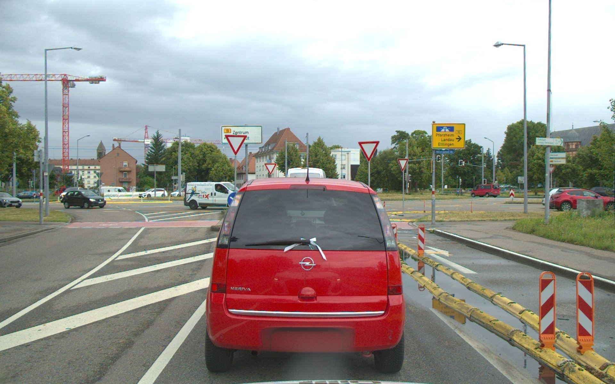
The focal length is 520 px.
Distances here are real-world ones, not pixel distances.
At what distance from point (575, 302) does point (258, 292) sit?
5428mm

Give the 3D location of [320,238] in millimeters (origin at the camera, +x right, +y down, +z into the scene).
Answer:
(61, 367, 3981)

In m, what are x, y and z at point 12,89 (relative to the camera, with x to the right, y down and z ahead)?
(-19.83, -6.30, 34.21)

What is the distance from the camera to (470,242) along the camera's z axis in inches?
613

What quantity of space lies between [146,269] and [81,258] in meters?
3.12

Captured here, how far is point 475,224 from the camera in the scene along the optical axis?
2264 cm

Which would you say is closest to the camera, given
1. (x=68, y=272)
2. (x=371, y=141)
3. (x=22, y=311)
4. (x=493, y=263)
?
(x=22, y=311)

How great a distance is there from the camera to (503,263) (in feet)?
37.3

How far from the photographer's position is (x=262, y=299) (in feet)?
12.7

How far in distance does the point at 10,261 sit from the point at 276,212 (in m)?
10.4

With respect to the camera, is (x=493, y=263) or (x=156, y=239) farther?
(x=156, y=239)

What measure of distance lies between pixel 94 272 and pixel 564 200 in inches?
1259

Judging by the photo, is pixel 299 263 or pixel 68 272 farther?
pixel 68 272

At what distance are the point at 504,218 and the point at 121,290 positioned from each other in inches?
886

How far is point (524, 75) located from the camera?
30507mm

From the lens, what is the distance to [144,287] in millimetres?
8165

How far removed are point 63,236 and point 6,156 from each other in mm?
18633

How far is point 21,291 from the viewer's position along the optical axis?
8.24 m

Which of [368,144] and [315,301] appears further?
[368,144]

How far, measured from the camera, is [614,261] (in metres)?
10.5

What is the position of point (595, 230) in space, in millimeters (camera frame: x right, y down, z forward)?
(7880, 1113, 14401)

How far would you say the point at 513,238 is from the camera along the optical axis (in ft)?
51.2

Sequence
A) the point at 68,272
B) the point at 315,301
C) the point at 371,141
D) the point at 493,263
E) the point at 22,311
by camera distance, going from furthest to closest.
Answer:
the point at 371,141 → the point at 493,263 → the point at 68,272 → the point at 22,311 → the point at 315,301
